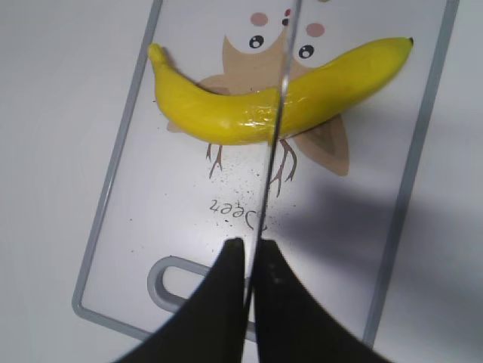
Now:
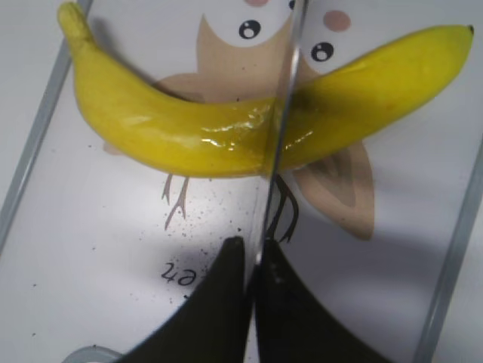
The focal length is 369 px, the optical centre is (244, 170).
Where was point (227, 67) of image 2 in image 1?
[243, 68]
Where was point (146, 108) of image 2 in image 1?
[192, 98]
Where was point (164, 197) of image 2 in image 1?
[207, 157]
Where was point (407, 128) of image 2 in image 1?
[368, 97]
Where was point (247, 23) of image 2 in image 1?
[254, 37]
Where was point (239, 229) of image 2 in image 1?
[258, 174]
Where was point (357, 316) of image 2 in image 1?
[341, 228]
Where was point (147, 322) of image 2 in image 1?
[202, 238]
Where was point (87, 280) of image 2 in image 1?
[163, 213]
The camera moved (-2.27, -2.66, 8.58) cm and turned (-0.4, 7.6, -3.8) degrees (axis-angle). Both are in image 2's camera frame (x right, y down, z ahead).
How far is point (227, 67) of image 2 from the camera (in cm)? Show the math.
In image 1: (243, 68)
Lens distortion: small
Without the rotation = (243, 68) rotated by (0.4, -7.6, 3.8) degrees = (201, 63)
Disparity in x = 201 - 227 = -26 px
Pixels from centre = 201 - 244 = -43 px
Depth = (focal length × move right - pixels from centre × move ahead) / disparity = (369 × (-2.27) - (-43) × 8.58) / (-26) = (-837.63 - (-368.94)) / (-26) = -468.69 / (-26) = 18.0 cm
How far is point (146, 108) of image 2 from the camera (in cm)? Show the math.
In image 1: (192, 98)
Lens distortion: small
Without the rotation = (192, 98) rotated by (0.4, -7.6, 3.8) degrees = (146, 88)
Disparity in y = 88 - 108 = -20 px
Pixels from centre = 88 - 170 = -82 px
Depth = (focal length × move down - pixels from centre × move ahead) / disparity = (369 × (-2.66) - (-82) × 8.58) / (-20) = (-981.54 - (-703.56)) / (-20) = -277.98 / (-20) = 13.9 cm
